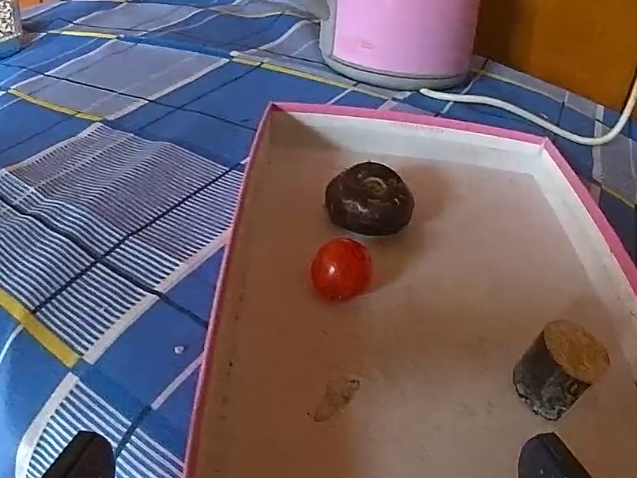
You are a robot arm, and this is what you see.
In standard pixel coordinates, does the red tomato @ (341, 269) have a larger x-coordinate than the short brown stump?
no
Looking at the front of a transparency of this image, is the short brown stump on the left or right of the dark round fruit @ (368, 197)?
right
Calling sorted(objects, key=lambda o: o.y) on pixel coordinates with y pointing down, which is first, the dark round fruit @ (368, 197) or the short brown stump?
the dark round fruit
